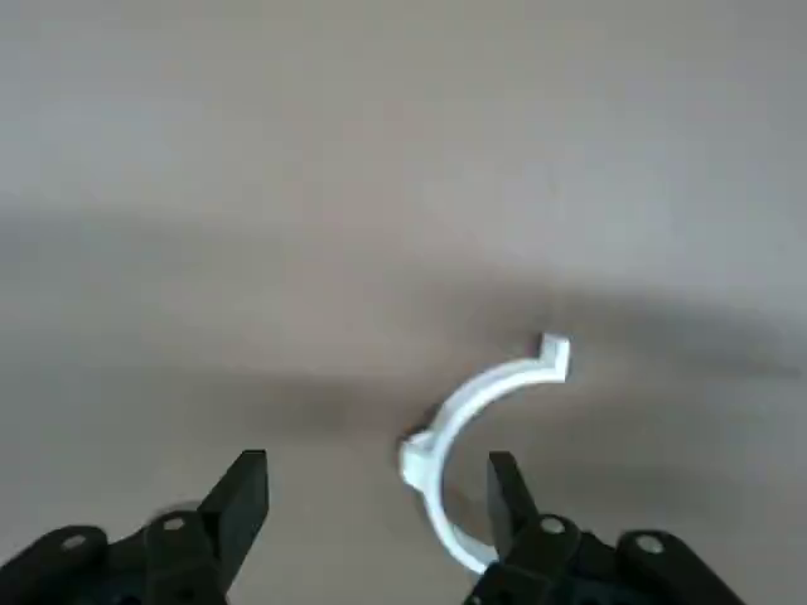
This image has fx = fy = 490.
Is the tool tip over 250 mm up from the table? no
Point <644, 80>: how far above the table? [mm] It's 0 mm up.
